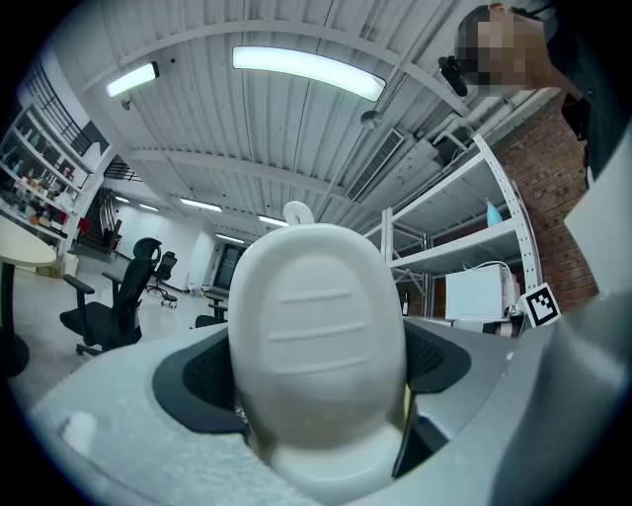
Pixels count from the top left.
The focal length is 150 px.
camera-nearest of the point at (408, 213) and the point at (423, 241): point at (408, 213)
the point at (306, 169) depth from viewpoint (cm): 210
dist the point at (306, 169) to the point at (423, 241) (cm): 187
